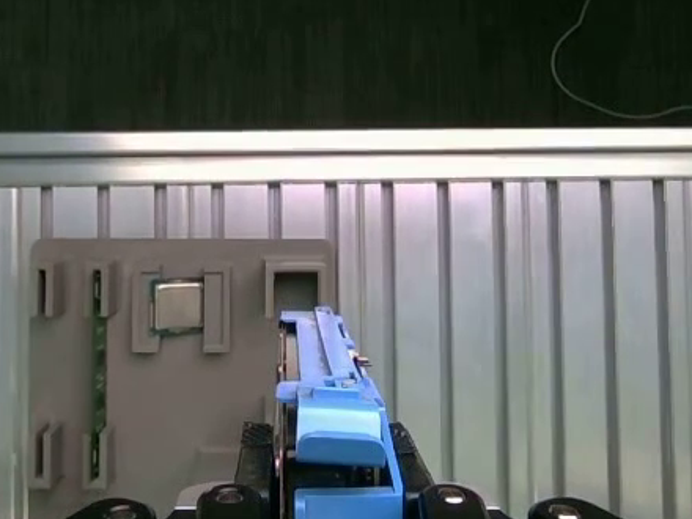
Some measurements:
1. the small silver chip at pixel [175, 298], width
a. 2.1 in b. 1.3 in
b.
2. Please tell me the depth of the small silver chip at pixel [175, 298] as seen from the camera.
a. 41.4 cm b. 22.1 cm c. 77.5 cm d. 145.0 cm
a.
